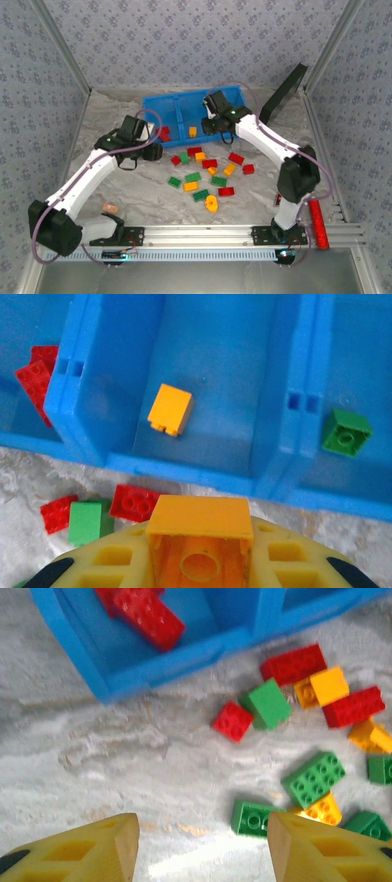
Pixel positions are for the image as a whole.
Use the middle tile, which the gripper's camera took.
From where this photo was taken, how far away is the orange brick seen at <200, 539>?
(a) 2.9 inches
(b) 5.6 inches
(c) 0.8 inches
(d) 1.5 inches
a
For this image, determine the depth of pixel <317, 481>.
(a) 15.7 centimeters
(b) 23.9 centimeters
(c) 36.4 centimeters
b
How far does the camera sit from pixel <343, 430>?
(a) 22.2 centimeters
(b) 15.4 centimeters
a
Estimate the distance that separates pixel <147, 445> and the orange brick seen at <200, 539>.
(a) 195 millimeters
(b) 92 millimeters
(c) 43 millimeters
a
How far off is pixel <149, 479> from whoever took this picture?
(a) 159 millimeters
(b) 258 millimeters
b
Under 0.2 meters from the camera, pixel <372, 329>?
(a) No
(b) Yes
a
